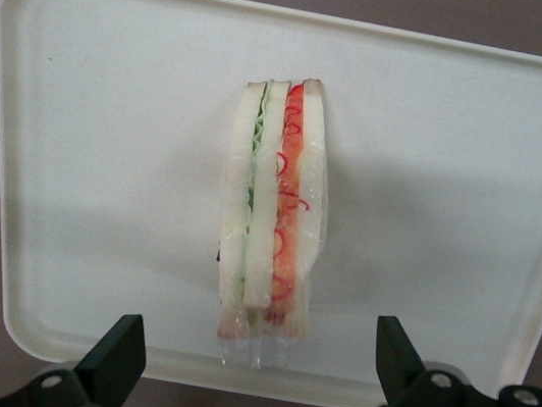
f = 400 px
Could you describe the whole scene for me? A wedge-shaped sandwich in clear wrapping lies in a pale, shallow tray, with green and orange-red layers showing between slices of white bread. Two black gripper fingers reach in from the bottom corners, and a brownish surface shows around the tray.
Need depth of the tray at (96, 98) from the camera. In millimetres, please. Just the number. 255
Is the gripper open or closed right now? Open
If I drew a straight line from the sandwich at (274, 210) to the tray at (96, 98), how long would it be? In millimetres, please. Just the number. 151
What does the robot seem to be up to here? It seems to be getting ready to pick up the item lying between its fingers, or to have just put it down.
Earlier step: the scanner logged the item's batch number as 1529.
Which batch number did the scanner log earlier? 1529
